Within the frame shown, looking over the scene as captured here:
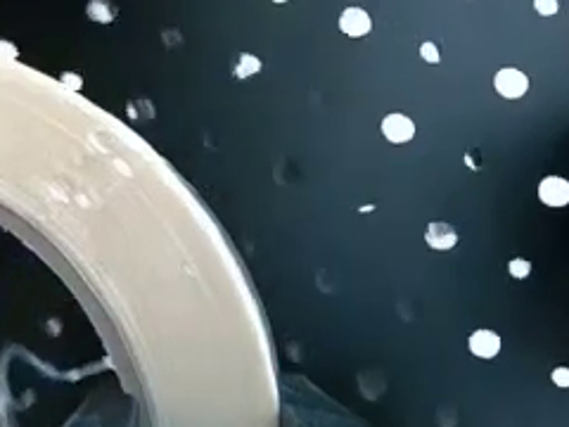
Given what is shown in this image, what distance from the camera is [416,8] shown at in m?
0.178

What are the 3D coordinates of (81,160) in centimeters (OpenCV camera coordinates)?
(-2.5, -0.7, 9.4)

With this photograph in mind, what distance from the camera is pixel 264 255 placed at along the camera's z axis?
17.2cm

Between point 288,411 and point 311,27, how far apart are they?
0.106 metres

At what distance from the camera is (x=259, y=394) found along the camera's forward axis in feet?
0.309

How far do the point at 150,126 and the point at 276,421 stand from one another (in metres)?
0.095

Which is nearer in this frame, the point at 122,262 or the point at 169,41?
the point at 122,262

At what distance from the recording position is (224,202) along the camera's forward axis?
0.172 meters

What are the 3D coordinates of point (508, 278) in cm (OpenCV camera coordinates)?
(4.7, 1.4, 17.7)

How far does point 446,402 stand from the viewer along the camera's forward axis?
0.571 feet

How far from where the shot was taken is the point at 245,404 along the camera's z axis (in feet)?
0.308

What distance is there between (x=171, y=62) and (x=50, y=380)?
76 mm

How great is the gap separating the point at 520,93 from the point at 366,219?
42 mm

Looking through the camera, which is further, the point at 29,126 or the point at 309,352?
the point at 309,352

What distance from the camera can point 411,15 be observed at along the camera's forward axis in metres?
0.178

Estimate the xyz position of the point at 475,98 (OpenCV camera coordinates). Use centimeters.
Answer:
(3.9, -2.4, 17.8)

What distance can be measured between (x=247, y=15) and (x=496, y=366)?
9.4 centimetres

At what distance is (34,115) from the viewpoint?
9.4 centimetres

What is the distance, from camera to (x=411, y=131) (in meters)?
0.177
